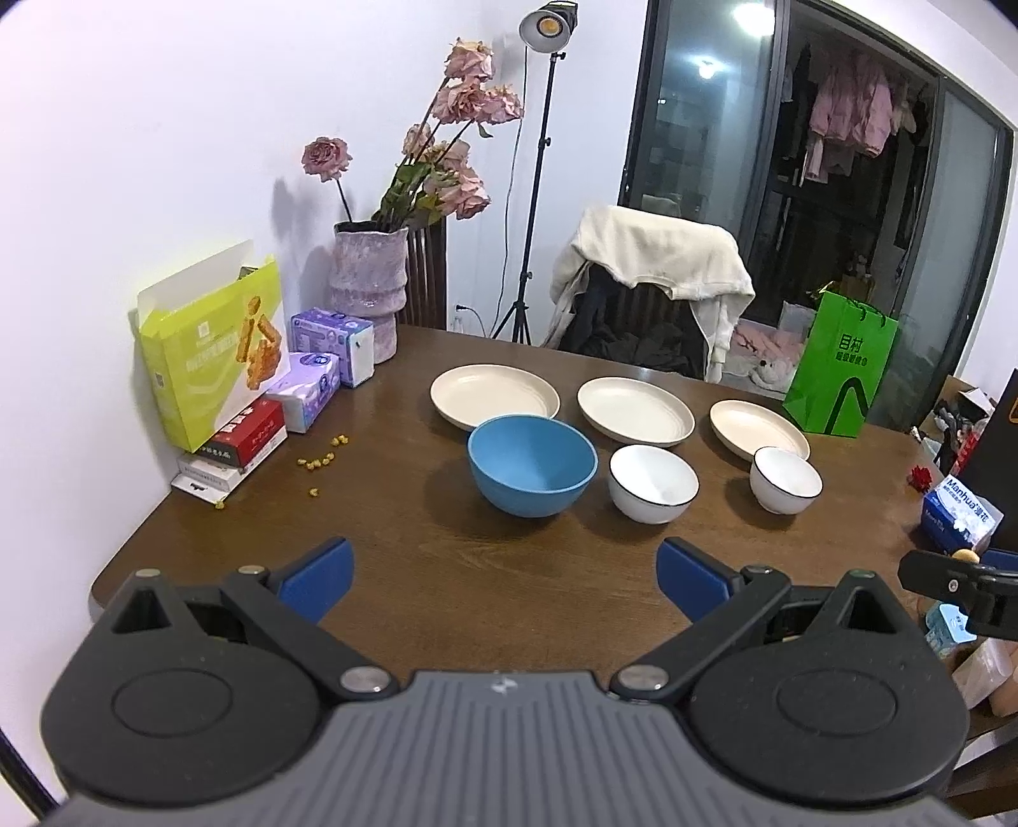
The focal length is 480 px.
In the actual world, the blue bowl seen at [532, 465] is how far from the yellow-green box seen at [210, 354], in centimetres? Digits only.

43.3

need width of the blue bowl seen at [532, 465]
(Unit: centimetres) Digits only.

15.4

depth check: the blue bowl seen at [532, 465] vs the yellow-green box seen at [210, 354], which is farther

blue bowl

